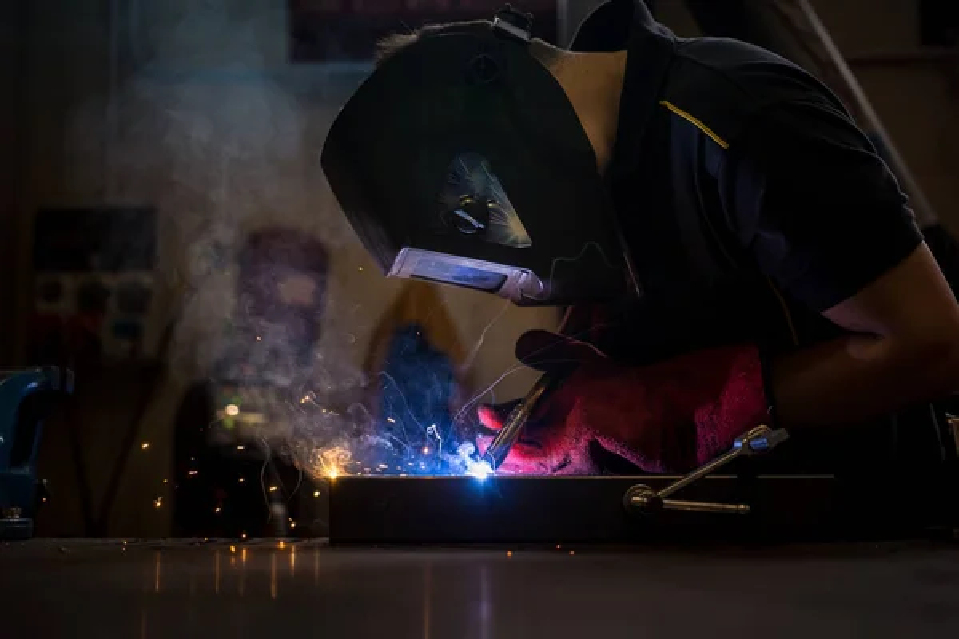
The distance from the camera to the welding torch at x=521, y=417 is 50.1 inches.
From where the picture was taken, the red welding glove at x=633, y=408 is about 50.0 inches away.
